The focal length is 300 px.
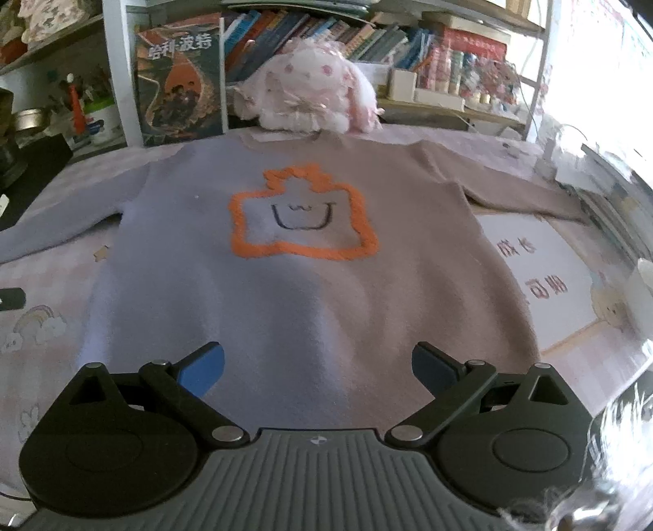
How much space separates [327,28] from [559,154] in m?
0.528

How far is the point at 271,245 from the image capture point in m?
0.263

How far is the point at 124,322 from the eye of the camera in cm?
20.2

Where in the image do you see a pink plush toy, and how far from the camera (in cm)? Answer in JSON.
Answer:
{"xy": [314, 94], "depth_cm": 43.4}

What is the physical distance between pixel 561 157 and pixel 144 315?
67.5 centimetres

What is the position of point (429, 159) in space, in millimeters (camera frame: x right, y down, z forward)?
(160, -162, 396)

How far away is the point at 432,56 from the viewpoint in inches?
20.33

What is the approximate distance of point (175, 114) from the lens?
44.0cm

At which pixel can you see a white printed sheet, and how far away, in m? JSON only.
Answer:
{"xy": [538, 273], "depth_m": 0.265}

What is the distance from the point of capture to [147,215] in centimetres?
29.8

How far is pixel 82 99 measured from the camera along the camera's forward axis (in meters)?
0.489

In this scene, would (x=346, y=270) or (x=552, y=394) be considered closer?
(x=552, y=394)

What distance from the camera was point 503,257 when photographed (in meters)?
0.280

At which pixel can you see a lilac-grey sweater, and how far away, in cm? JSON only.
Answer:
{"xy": [309, 294], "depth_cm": 22.5}

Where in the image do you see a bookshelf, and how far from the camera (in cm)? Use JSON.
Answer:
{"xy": [367, 36], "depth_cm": 49.3}

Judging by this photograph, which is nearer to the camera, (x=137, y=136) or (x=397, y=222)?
(x=397, y=222)

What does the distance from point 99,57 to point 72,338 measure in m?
0.777

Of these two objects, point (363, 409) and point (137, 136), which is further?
point (137, 136)

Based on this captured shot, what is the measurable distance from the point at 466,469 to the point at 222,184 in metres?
0.357

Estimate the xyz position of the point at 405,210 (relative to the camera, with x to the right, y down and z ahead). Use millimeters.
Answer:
(94, -67, 313)

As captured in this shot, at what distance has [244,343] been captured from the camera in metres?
0.195
